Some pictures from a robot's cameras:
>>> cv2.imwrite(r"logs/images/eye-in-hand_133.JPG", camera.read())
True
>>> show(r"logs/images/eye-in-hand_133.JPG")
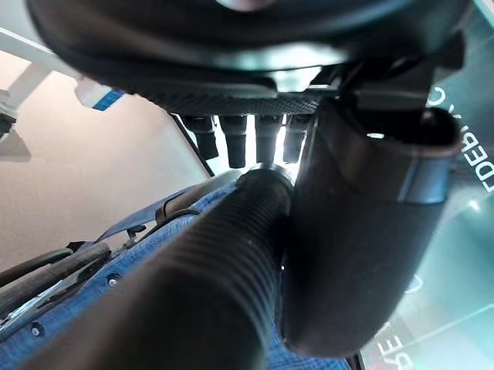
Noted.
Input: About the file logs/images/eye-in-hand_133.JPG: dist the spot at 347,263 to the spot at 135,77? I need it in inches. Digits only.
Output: 2.8
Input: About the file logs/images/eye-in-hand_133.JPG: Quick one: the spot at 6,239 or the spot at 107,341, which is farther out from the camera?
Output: spot at 6,239
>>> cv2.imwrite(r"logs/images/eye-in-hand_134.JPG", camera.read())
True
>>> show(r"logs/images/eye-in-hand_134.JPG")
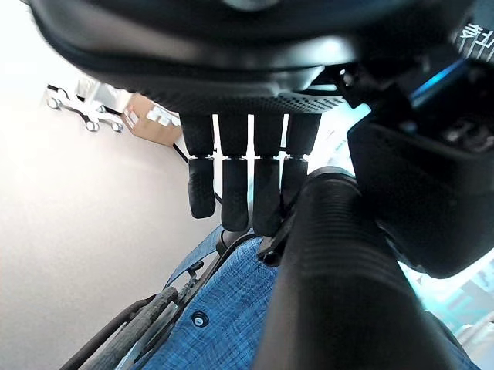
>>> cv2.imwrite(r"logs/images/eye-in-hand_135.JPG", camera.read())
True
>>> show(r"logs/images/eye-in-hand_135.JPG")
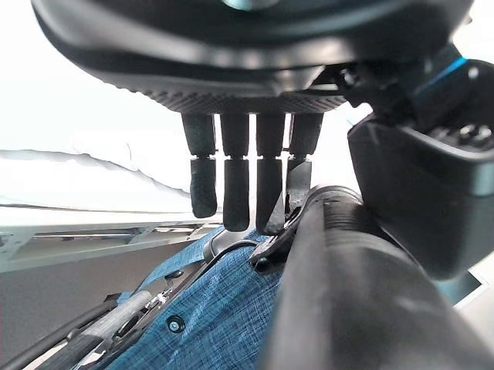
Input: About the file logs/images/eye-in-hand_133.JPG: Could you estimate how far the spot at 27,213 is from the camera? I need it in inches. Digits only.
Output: 25.1
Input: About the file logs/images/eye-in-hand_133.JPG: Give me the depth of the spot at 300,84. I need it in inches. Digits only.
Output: 2.4
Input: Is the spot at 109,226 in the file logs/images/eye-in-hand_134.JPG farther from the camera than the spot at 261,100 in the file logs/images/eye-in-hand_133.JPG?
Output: Yes.
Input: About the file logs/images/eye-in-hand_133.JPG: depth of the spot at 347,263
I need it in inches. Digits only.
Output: 2.3
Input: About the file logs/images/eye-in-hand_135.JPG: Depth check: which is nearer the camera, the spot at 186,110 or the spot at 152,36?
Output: spot at 152,36
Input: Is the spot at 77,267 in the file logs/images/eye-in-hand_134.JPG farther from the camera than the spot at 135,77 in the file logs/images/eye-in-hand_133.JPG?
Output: Yes.
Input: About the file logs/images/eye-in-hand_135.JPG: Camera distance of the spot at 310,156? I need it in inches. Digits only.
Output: 4.4
